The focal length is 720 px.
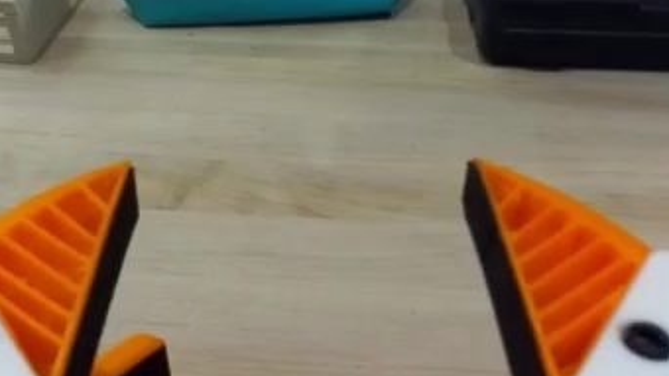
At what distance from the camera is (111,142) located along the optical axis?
44.5 cm

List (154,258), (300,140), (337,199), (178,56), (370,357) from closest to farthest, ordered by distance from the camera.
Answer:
(370,357) < (154,258) < (337,199) < (300,140) < (178,56)

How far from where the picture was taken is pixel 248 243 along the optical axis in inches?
15.30

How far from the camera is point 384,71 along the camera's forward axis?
517 mm

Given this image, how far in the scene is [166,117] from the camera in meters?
0.467

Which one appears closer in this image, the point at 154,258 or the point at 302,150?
the point at 154,258

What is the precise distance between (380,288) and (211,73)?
0.220 metres

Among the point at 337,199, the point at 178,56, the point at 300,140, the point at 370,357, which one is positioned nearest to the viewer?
the point at 370,357

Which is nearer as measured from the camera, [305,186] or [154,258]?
[154,258]

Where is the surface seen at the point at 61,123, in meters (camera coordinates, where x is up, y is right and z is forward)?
(0.042, -0.178, 0.458)

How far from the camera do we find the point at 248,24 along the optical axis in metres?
0.560

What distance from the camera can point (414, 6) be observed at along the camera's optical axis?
1.939 feet

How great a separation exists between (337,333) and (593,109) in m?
0.256

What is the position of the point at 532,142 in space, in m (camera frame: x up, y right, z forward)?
(0.029, 0.124, 0.463)

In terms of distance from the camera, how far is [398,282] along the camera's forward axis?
374mm

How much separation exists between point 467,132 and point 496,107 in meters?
0.039

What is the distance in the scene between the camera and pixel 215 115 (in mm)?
471

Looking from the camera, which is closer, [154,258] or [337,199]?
[154,258]

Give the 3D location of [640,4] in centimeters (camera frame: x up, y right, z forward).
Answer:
(12.5, 20.7, 49.4)

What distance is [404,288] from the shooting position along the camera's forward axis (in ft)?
1.218

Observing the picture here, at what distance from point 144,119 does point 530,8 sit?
0.271 m

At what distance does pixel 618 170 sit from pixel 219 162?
24.2 cm

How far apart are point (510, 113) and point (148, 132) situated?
0.239m
